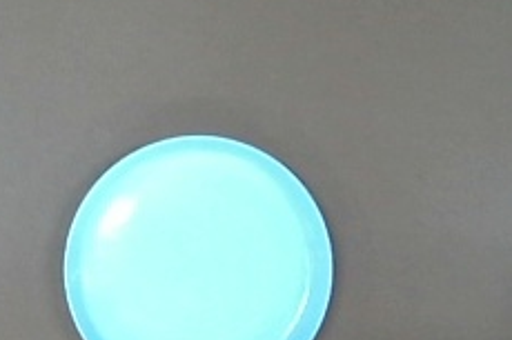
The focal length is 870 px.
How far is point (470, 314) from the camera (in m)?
0.62
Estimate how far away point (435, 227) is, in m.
0.61
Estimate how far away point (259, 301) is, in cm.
61.0
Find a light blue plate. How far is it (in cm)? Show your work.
Location: (199, 243)
Edge pixels: (65, 270), (332, 270)
Size in pixels = 332 - 65 = 267 px
Real size ≈ 18.6 cm
Depth = focal length * real size / size in pixels = 870 * 18.6 / 267 = 60.6 cm
